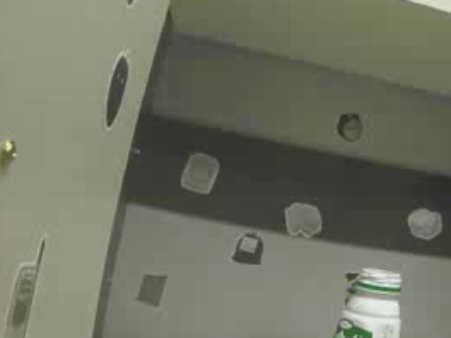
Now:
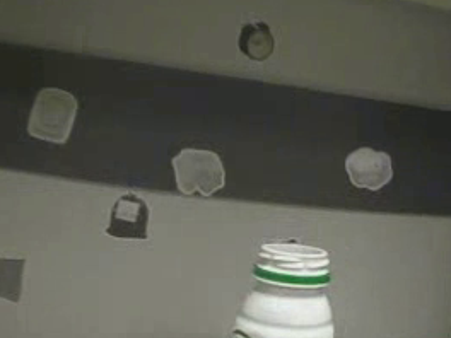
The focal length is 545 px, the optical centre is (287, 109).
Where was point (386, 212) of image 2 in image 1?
[435, 256]
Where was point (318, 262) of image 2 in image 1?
[394, 279]
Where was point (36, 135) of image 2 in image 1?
[187, 187]
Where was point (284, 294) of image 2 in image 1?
[372, 296]
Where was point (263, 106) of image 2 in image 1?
[353, 175]
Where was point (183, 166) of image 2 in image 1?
[292, 215]
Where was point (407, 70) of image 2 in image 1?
out of view
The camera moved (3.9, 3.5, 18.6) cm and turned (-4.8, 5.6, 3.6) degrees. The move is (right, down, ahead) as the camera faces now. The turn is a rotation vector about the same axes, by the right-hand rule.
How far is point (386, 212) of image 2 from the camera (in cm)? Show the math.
Same point in image 1: (435, 256)
Lens distortion: too large to triangulate
Depth by eye: about 49.1 cm
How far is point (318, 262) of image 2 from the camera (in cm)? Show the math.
Same point in image 1: (394, 279)
Lens distortion: too large to triangulate
Depth by eye: about 24.3 cm
